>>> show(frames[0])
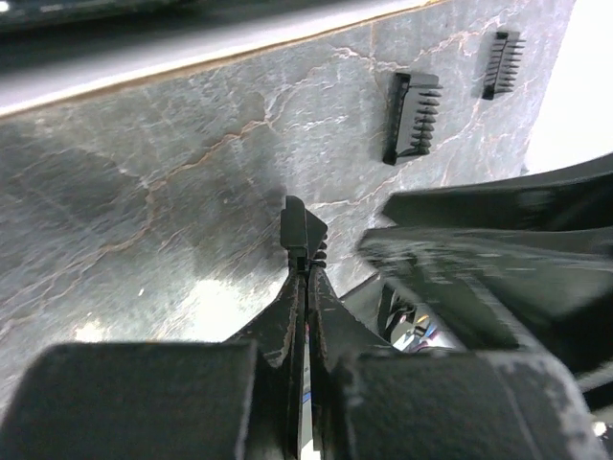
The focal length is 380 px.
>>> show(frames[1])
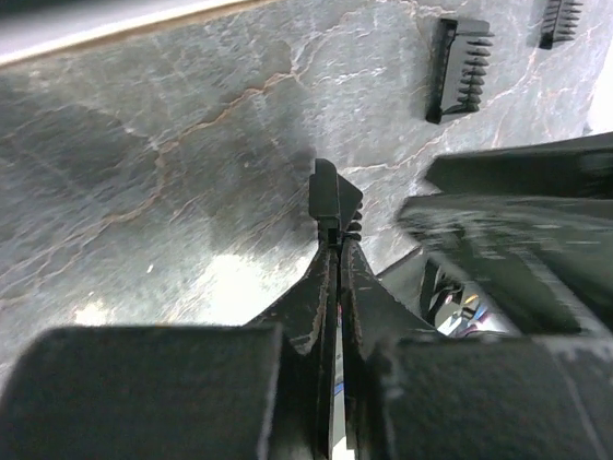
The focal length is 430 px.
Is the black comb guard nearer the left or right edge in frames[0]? right
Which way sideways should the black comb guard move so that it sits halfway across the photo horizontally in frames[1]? left
